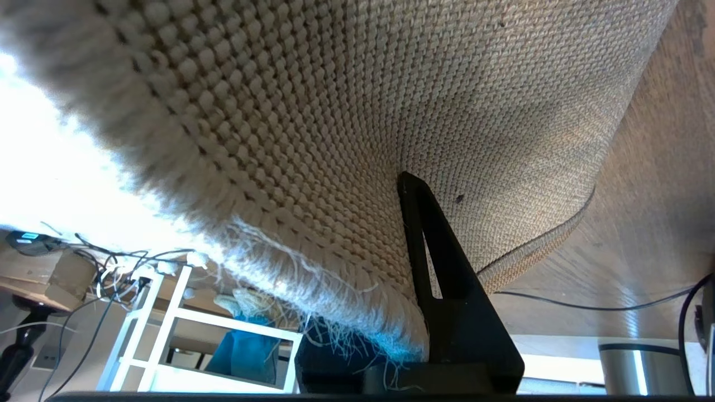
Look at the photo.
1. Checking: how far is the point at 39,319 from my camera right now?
Close to 1348 mm.
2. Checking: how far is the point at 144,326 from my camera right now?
Close to 1017 mm.
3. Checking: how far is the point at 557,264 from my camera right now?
Close to 623 mm.
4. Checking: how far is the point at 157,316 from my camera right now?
Close to 1054 mm.
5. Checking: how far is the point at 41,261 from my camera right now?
Close to 1022 mm.
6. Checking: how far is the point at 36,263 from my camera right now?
Close to 1017 mm.
